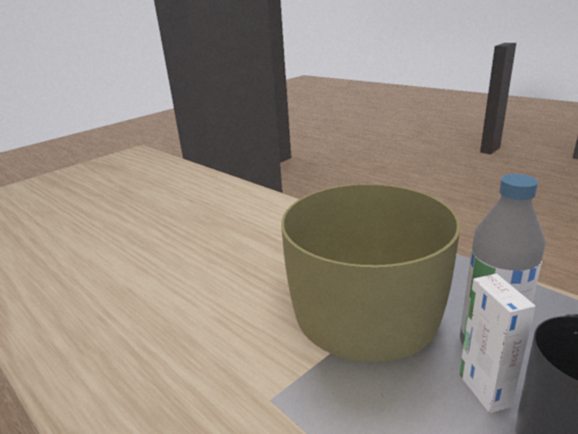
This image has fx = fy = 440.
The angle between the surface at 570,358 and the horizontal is 89 deg.
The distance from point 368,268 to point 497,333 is 119 mm.
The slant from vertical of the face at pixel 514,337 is 0 deg.
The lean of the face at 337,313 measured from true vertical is 3 deg.
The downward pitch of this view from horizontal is 27 deg.
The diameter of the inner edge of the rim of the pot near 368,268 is 186 mm.
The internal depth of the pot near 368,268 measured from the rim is 118 mm.
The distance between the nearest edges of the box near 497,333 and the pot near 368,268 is 38 mm.
